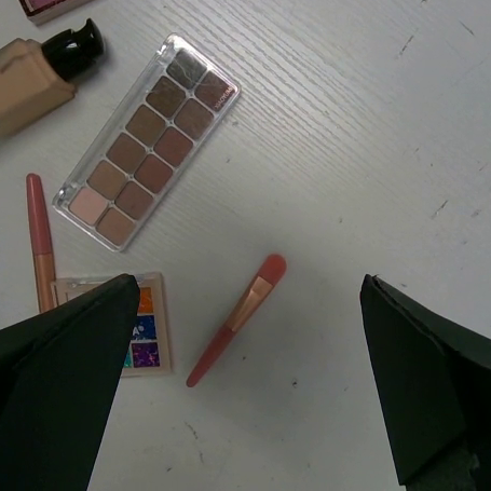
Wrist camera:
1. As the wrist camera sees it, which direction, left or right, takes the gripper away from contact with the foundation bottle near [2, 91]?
Right
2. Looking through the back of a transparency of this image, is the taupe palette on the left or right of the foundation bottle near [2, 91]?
Left
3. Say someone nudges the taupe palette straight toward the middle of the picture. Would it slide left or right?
Right
